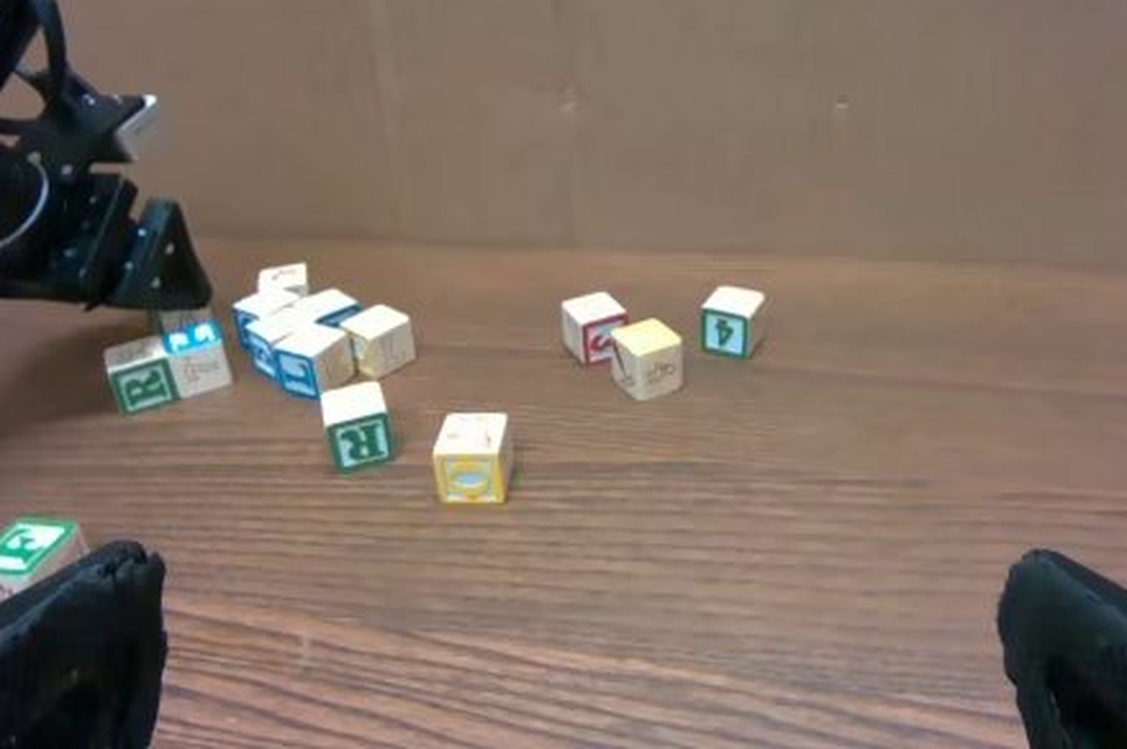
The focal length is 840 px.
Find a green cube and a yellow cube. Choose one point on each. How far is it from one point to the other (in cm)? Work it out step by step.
Green cube: at (24, 557), depth: about 32.4 cm
Yellow cube: at (471, 455), depth: about 37.1 cm
Offset across the image: about 17.1 cm
Depth offset = 37.1 - 32.4 = 4.7 cm
Distance = sqrt(offset across the image^2 + depth offset^2) = sqrt(17.1^2 + 4.7^2) = 17.7 cm
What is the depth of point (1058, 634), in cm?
8.4
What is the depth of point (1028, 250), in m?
0.580
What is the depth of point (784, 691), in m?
0.287
